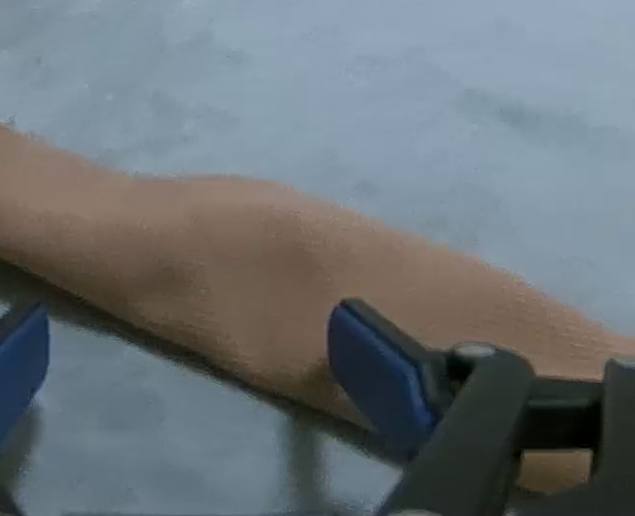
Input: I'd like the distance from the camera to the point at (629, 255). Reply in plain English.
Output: The point at (629, 255) lies at roughly 0.242 meters from the camera.
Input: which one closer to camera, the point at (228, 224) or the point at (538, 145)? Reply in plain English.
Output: Comparing the point at (228, 224) and the point at (538, 145), the smaller distance from the camera belongs to the point at (228, 224).
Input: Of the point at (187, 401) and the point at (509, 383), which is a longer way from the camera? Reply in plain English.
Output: Measured from the camera, the farther of the point at (187, 401) and the point at (509, 383) is the point at (187, 401).
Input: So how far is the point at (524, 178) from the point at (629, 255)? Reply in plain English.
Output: The distance separating the point at (524, 178) and the point at (629, 255) is roughly 0.052 meters.
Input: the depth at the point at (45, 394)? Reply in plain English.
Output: In this image, the depth of the point at (45, 394) is roughly 0.170 meters.
